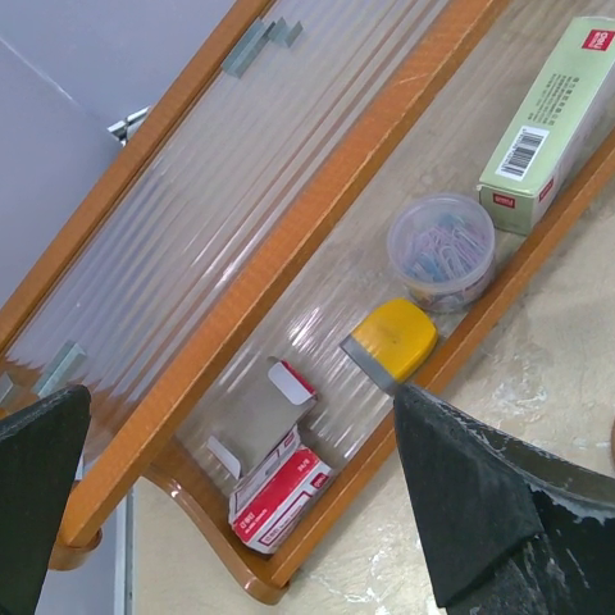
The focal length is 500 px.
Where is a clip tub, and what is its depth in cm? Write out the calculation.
Location: (441, 250)
Edge pixels: (441, 194), (441, 310)
Apparent size = 310 − 194 = 116 px
Physical size ≈ 7.0 cm
Distance from the camera = focal length × physical size ÷ apparent size = 500 × 7.0 ÷ 116 = 30.2 cm
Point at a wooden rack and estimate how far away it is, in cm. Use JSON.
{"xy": [300, 231], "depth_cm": 20.5}
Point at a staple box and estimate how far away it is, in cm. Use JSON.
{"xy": [274, 481], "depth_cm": 30.0}
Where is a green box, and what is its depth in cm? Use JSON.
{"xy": [555, 122], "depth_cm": 27.3}
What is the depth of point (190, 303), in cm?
23.1
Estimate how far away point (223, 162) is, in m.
0.25
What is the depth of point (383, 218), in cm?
37.1
